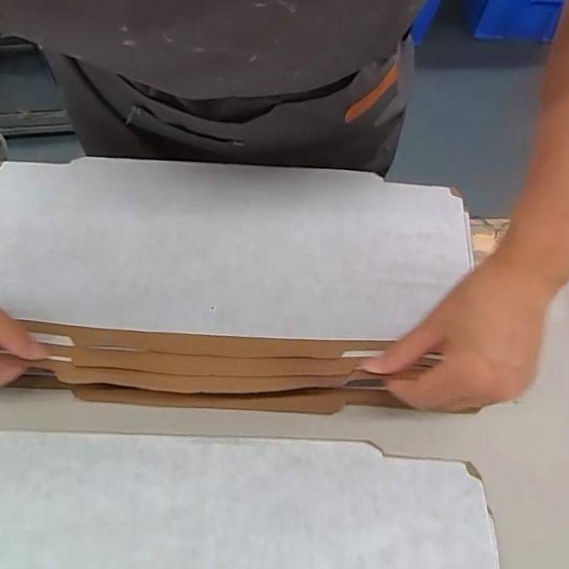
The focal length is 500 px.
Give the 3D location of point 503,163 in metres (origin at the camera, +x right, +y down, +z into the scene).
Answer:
(0.680, -0.382, 1.586)

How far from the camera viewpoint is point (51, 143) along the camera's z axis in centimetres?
143.8

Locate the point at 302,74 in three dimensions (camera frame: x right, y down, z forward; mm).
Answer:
(11, -138, 321)

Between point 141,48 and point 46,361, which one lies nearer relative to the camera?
point 141,48

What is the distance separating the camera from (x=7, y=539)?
0.33m

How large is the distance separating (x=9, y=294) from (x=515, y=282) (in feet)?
1.19

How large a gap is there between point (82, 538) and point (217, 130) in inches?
12.71

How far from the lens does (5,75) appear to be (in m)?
1.40

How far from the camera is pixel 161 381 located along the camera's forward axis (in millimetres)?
368

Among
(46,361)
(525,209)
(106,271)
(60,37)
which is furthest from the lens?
(106,271)

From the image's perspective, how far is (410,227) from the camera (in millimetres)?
448

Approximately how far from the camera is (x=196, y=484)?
35.3 cm

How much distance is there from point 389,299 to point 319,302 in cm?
6.0

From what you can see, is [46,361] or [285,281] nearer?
[46,361]

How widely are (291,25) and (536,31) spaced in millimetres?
1657

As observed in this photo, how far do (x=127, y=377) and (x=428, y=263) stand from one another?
265mm

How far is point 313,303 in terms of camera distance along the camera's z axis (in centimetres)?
40.3

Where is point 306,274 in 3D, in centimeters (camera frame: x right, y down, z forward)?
(1.7, -0.9, 41.5)

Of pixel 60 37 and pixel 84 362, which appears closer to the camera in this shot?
pixel 60 37

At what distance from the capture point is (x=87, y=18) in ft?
0.72

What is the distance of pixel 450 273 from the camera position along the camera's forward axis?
43.3 centimetres

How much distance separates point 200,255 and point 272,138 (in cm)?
12.5

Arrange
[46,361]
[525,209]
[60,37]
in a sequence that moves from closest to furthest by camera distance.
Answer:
[60,37] < [525,209] < [46,361]
